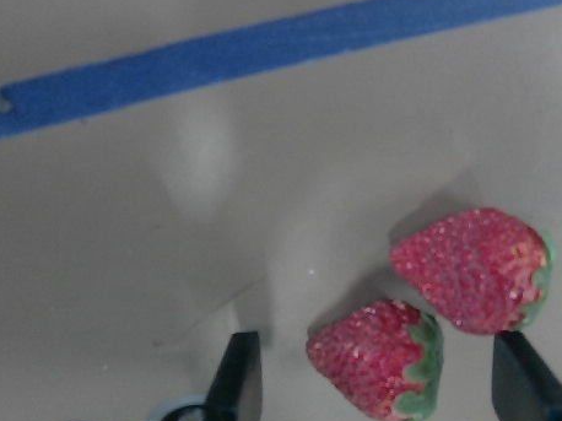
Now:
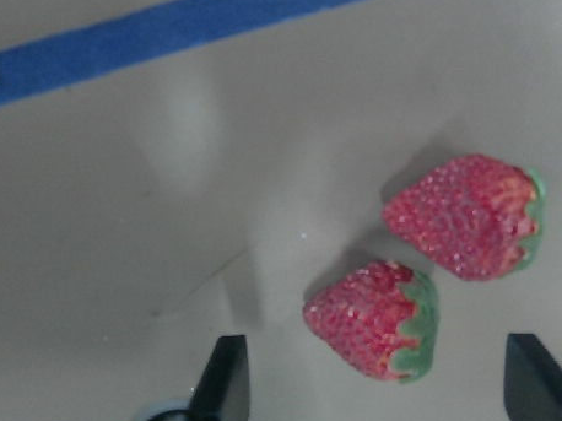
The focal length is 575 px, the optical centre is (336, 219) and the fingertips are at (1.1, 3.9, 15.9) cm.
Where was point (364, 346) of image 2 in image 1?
[368, 387]
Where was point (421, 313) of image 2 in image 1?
[427, 357]
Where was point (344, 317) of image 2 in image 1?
[349, 356]
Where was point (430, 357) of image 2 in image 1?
[433, 402]
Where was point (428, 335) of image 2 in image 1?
[433, 380]
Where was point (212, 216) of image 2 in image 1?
[221, 250]
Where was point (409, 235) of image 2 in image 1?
[414, 282]
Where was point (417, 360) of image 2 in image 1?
[422, 404]
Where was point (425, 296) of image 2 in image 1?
[431, 340]
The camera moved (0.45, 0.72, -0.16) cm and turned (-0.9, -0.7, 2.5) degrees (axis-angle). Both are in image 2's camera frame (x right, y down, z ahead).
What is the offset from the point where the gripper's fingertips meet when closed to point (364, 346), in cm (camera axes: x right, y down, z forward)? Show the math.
Match in image 1: (368, 387)
Lens distortion: small
Corrected for the turn = (368, 387) rotated by (0.9, 0.7, -2.5) degrees = (382, 376)
Shift in y = 376 − 346 = 30 px
Pixels from centre = 376 − 219 = 157 px
Depth = (focal length × move down − pixels from centre × move ahead) ÷ shift = (575 × 0.72 − 157 × (-0.16)) ÷ 30 = (414 − (-25.12)) ÷ 30 = 439.12 ÷ 30 = 14.6 cm
Right of the camera = (x − centre x) × depth ÷ focal length = (364 − 336) × 14.6 ÷ 575 = 0.7 cm
Down from the camera = (y − centre y) × depth ÷ focal length = (346 − 219) × 14.6 ÷ 575 = 3.2 cm
From the fingertips = (right, down, depth) − fingertips = (0.7, 3.2, 14.6) − (1.1, 3.9, 15.9) = (-0.4, -0.7, -1.3) cm
Would closing now pinch that exact spot? yes
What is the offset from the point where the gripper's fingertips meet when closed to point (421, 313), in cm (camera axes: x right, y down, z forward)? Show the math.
Match in image 1: (427, 357)
Lens distortion: small
Corrected for the turn = (427, 357) rotated by (0.9, 0.7, -2.5) degrees = (440, 344)
Shift in y = 344 − 313 = 31 px
Pixels from centre = 344 − 219 = 125 px
Depth = (focal length × move down − pixels from centre × move ahead) ÷ shift = (575 × 0.72 − 125 × (-0.16)) ÷ 31 = (414 − (-20)) ÷ 31 = 434 ÷ 31 = 14.0 cm
Right of the camera = (x − centre x) × depth ÷ focal length = (421 − 336) × 14.0 ÷ 575 = 2.1 cm
Down from the camera = (y − centre y) × depth ÷ focal length = (313 − 219) × 14.0 ÷ 575 = 2.3 cm
From the fingertips = (right, down, depth) − fingertips = (2.1, 2.3, 14.0) − (1.1, 3.9, 15.9) = (1.0, -1.6, -1.9) cm
Would closing now pinch that exact spot? no
